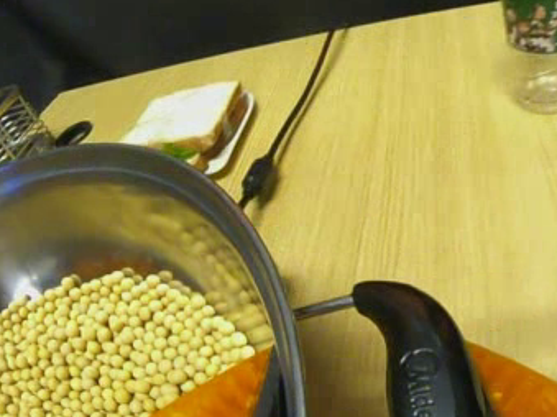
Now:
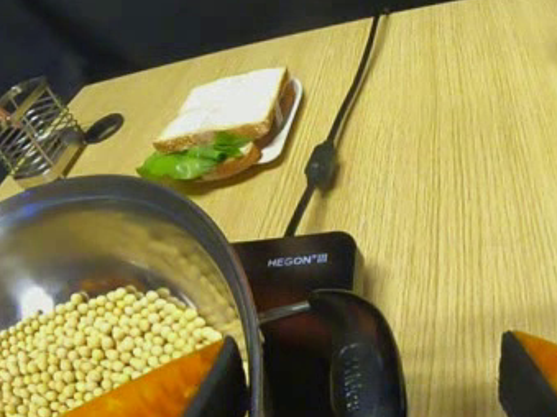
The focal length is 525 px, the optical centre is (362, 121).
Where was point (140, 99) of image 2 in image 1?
[108, 107]
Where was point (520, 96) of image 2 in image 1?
[457, 113]
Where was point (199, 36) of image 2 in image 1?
[168, 46]
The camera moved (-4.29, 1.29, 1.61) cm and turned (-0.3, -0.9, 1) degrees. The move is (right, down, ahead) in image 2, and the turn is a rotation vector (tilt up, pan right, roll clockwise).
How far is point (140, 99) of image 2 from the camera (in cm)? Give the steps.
Same point in image 1: (108, 107)
Lens distortion: too large to triangulate
Depth ≈ 58.9 cm
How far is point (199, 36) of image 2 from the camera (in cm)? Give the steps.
Same point in image 1: (168, 46)
Lens distortion: too large to triangulate
Depth ≈ 71.5 cm
